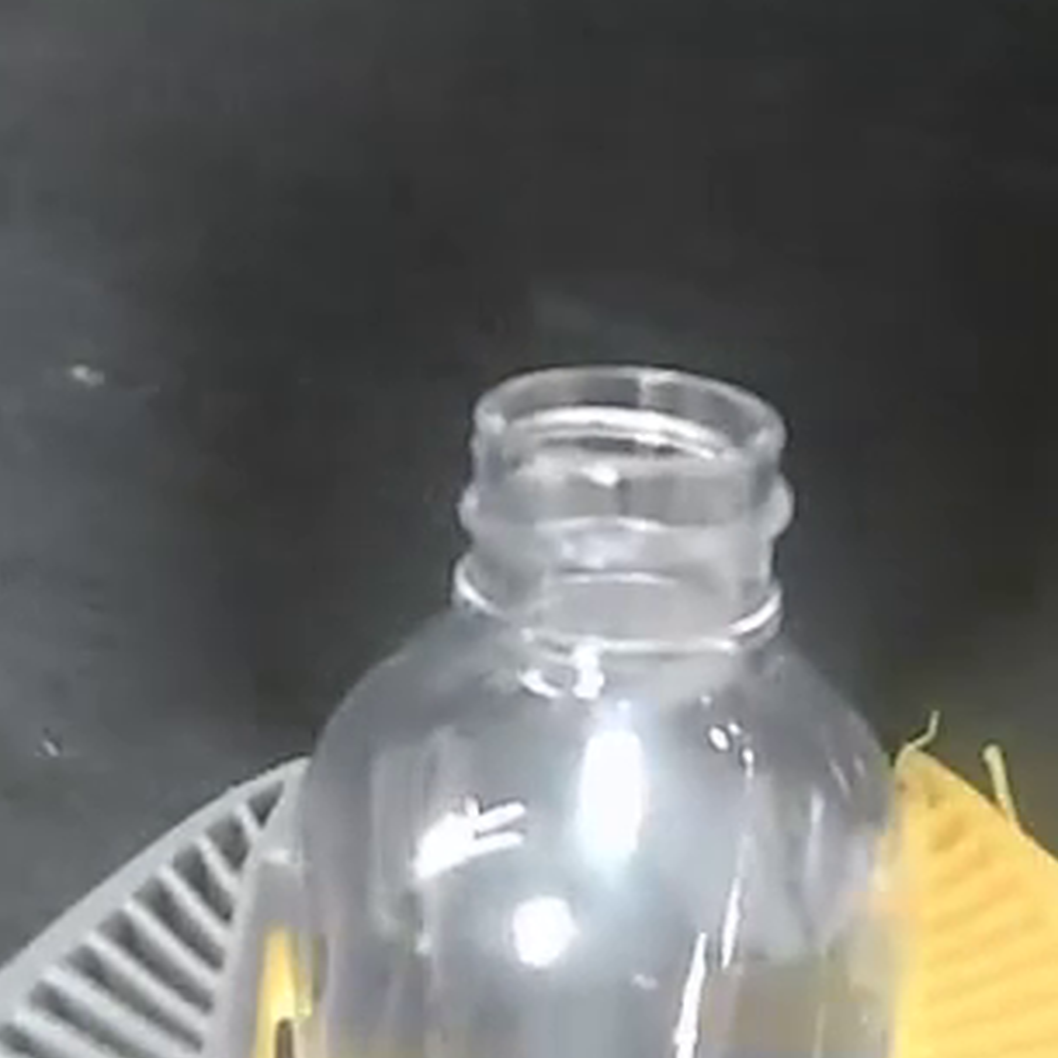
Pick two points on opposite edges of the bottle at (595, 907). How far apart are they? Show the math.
True span ≈ 4.0 cm
Edges: (303, 907), (879, 907)
Span in the image = 879 - 303 = 576 px
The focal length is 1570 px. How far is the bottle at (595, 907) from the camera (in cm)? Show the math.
Distance = focal length × true span / span in the image = 1570 × 4.0 / 576 = 10.9 cm
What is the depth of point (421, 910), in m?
0.107
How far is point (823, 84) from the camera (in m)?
0.106
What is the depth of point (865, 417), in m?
0.117
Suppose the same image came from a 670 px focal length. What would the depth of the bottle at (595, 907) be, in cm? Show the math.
Distance = focal length × true span / span in the image = 670 × 4.0 / 576 = 4.7 cm
